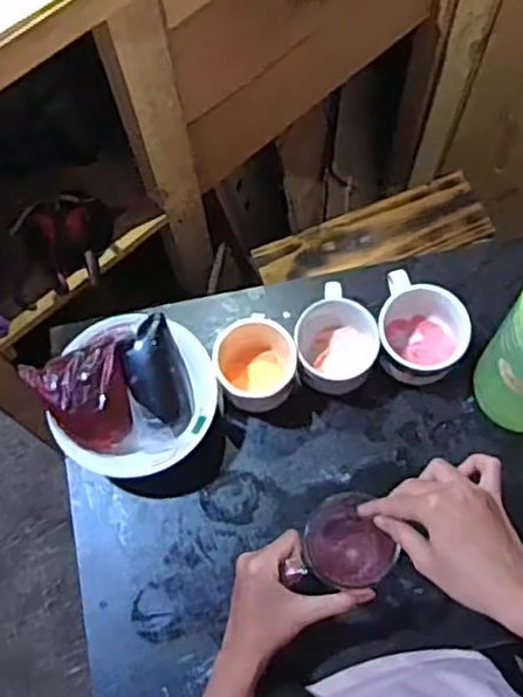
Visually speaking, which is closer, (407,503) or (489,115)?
(407,503)

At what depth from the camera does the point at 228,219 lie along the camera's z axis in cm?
102.2

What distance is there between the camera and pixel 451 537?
47.3 centimetres

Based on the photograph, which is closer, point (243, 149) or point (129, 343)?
point (129, 343)

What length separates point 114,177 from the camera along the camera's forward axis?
0.822 meters

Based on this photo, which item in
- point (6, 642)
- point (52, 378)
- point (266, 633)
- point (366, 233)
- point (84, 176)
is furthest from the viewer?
point (6, 642)

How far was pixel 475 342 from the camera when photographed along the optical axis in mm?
767

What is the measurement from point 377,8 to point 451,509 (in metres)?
0.641

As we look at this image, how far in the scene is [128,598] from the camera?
67.9 centimetres

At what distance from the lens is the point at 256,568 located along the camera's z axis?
588 mm

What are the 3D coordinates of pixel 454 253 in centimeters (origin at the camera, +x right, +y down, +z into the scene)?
(21.5, -10.6, 80.3)

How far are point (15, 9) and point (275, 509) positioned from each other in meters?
0.470

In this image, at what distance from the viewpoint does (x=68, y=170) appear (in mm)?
800

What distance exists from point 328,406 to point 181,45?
364 millimetres

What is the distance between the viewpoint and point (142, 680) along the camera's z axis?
2.139 feet

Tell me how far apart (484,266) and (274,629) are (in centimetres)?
44.5

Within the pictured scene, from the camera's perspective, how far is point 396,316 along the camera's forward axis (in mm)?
749

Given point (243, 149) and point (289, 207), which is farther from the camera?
point (289, 207)

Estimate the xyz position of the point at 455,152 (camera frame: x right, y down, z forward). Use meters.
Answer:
(0.299, -0.301, 1.115)

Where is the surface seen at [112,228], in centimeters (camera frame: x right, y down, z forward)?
(-16.8, -13.5, 83.3)

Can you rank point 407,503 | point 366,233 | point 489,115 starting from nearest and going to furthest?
point 407,503
point 366,233
point 489,115

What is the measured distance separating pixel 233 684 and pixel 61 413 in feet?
0.903

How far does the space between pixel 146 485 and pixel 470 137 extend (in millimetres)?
721
